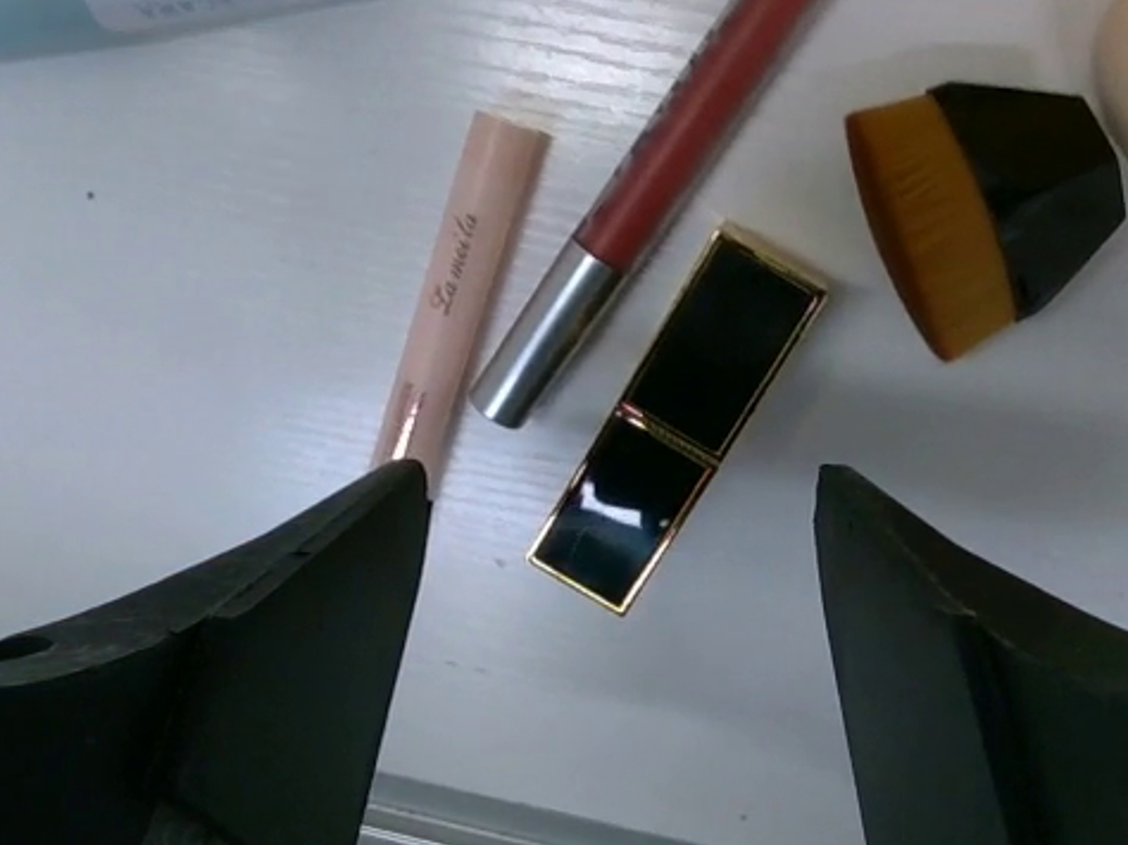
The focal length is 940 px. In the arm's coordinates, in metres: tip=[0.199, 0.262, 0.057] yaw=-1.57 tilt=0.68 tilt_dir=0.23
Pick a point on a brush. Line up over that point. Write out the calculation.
Brush: at (991, 184)
Where the gripper would land: (661, 423)
Gap right in the picture ≈ 0.057 m
Gap up in the picture ≈ 0.047 m
Picture right, in the arm's axes = (cos(yaw), sin(yaw)) = (cos(-1.57), sin(-1.57)) = (0.001, -1.000)
Picture up, in the arm's axes = (-sin(yaw), cos(yaw)) = (1.000, 0.001)
Move = gap right × picture right + gap up × picture up = 0.057 × (0.001, -1.000) + 0.047 × (1.000, 0.001) = (0.047, -0.057) m
Goal = tip + move = (0.199, 0.262) + (0.047, -0.057) = (0.246, 0.205) m
Length of the move = √(0.047² + (-0.057)²) = 0.074 m
Lined up before moving (within 0.02 m)? 0.074 ≥ 0.02, so no
